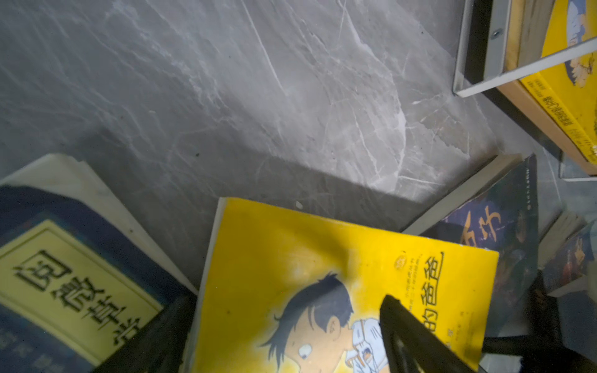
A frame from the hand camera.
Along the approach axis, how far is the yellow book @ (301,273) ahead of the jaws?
0.8 cm.
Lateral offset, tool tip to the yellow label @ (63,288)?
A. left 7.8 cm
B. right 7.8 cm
A
